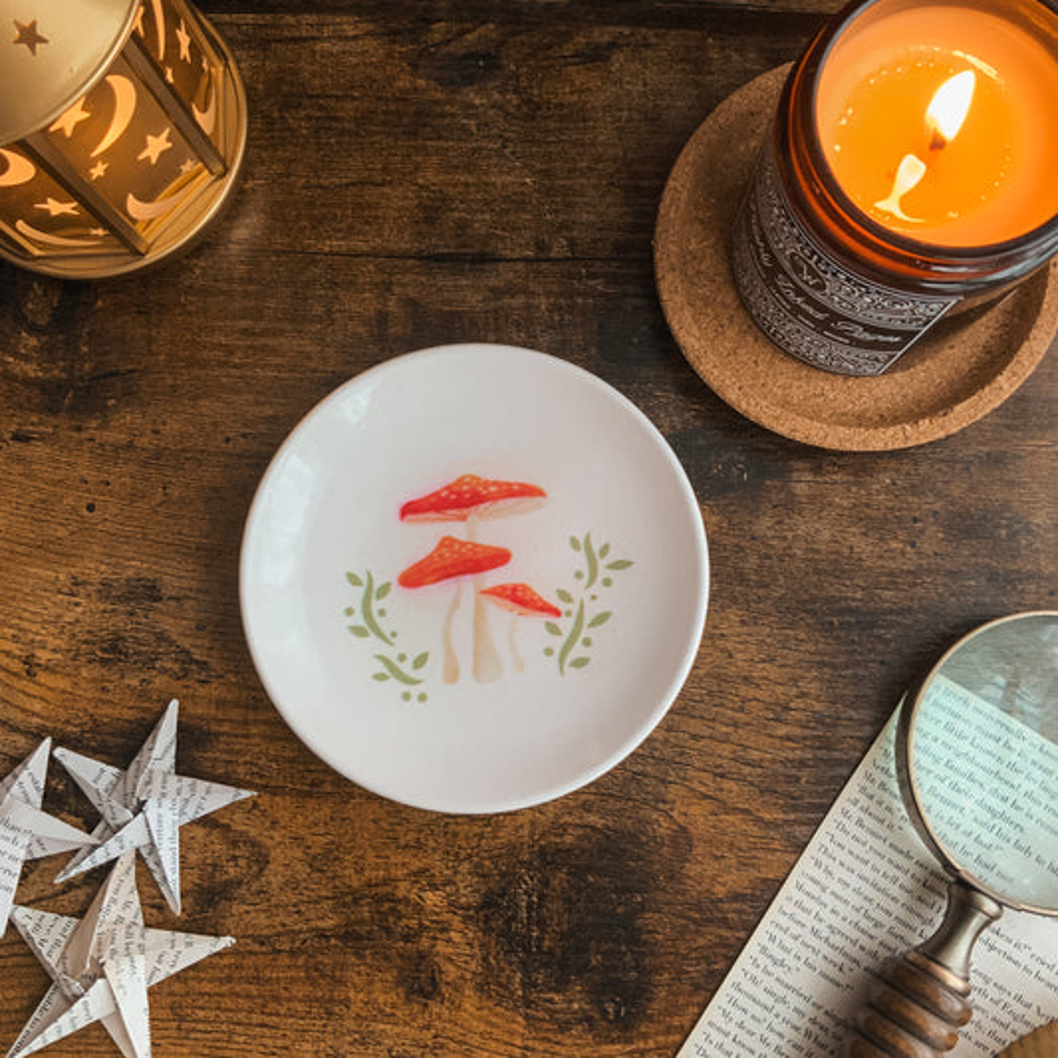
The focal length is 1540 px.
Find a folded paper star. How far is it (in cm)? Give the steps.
Position in the image: (145, 806)
Opposite edges: (64, 880), (177, 703)
Span in the image = sqrt((177 - 64)^2 + (880 - 703)^2) = 210 px
Actual span: about 4.4 cm
Depth = focal length * actual span / span in the image = 1540 * 4.4 / 210 = 32.3 cm
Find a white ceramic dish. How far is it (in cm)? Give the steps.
Position in the image: (527, 525)
Opposite edges: (304, 739), (642, 417)
Span in the image = sqrt((642 - 304)^2 + (739 - 417)^2) = 467 px
Actual span: about 9.9 cm
Depth = focal length * actual span / span in the image = 1540 * 9.9 / 467 = 32.6 cm
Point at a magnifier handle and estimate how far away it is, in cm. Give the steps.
Position in the image: (925, 987)
Opposite edges: (880, 1057), (985, 896)
Span in the image = sqrt((985 - 880)^2 + (1057 - 896)^2) = 192 px
Actual span: about 3.9 cm
Depth = focal length * actual span / span in the image = 1540 * 3.9 / 192 = 31.3 cm
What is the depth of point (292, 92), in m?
0.340
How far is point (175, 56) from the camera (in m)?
0.300
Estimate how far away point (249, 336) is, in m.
0.338
